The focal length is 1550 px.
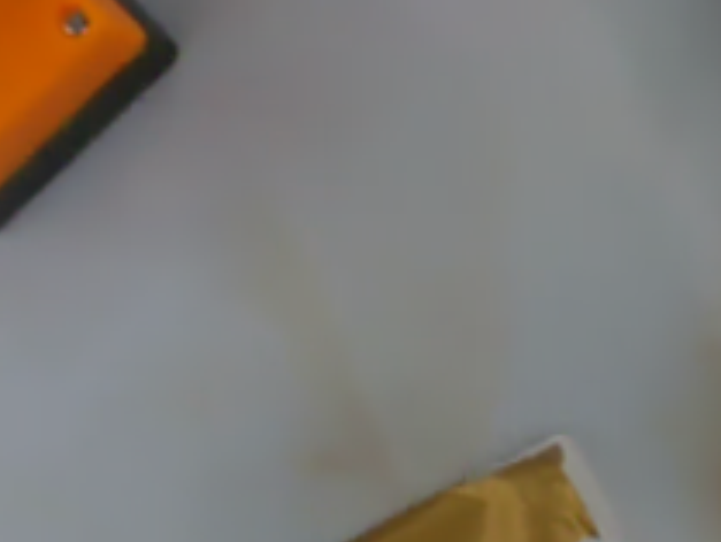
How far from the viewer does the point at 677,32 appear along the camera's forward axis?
1.425 feet

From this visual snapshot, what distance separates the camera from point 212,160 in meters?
0.454

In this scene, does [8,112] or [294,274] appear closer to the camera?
[8,112]

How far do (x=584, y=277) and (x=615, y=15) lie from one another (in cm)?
7.5

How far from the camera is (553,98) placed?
44.0 cm

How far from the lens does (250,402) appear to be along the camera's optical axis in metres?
0.453

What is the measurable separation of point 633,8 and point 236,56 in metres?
0.115

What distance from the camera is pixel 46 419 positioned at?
462 millimetres

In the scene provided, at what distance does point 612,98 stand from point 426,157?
5.6 cm

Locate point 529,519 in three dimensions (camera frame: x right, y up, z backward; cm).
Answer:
(4.3, -6.3, -39.2)

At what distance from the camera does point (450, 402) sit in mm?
445

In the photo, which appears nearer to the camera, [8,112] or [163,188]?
[8,112]

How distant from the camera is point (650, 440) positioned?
43.6cm

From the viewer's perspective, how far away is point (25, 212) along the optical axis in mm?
462

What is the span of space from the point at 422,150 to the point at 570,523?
0.118m

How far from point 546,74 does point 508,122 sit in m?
0.018

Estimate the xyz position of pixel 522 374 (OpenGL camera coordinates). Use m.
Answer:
(0.046, -0.030, -0.441)

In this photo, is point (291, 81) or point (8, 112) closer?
point (8, 112)

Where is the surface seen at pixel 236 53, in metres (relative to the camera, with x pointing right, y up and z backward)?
(-0.035, 0.062, -0.453)

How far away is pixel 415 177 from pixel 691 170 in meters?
0.079

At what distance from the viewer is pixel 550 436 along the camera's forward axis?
0.440 metres
